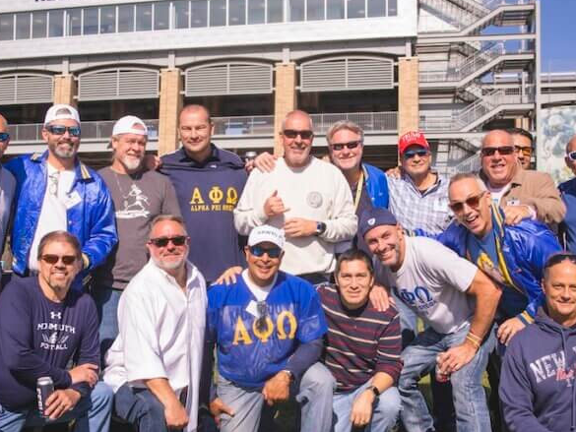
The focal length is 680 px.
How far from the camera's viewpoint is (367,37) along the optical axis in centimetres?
3865

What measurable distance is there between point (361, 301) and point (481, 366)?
958 mm

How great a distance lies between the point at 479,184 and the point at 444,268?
2.10 feet

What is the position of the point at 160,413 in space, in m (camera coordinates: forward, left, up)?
(4.35, 0.83, -1.29)

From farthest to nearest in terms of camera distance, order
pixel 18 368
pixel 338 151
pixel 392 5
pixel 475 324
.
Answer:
pixel 392 5
pixel 338 151
pixel 475 324
pixel 18 368

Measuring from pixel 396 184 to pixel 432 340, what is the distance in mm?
1534

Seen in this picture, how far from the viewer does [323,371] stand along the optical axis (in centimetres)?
503

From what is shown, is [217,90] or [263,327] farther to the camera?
[217,90]

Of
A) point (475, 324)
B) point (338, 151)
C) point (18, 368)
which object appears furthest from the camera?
point (338, 151)

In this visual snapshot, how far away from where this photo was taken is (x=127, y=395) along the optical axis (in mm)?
4594

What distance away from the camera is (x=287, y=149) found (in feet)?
19.0

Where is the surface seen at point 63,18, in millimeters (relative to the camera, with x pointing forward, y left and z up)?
(41819, 13973, 12315)

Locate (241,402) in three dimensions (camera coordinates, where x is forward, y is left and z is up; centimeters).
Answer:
(522, 36, -145)

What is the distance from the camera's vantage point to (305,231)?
17.9 ft

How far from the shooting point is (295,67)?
131 ft

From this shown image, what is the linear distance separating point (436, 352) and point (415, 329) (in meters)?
0.41

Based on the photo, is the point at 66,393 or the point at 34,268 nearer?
the point at 66,393

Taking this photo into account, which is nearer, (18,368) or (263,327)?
(18,368)

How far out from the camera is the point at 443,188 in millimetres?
6245

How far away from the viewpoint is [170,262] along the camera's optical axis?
473 centimetres

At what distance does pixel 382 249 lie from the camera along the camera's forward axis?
5.17 meters

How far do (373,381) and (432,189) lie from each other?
6.31ft

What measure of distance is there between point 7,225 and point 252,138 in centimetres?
3313
